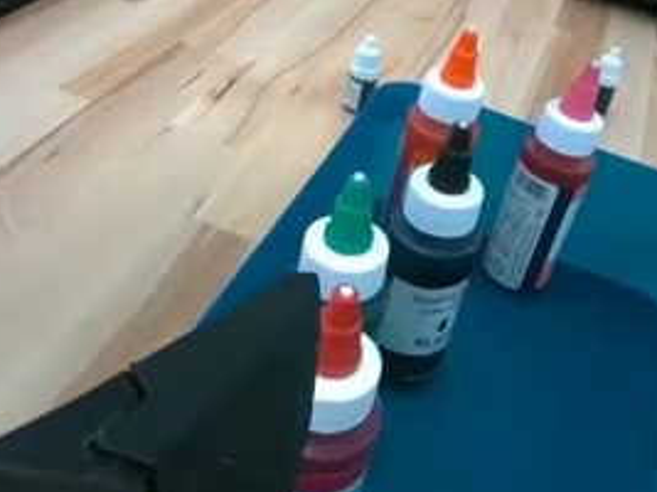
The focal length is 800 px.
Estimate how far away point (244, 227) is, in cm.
39.0
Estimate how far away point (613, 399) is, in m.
0.35
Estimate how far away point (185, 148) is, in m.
0.43
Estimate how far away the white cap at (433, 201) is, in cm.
28.4
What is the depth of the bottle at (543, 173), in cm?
36.1
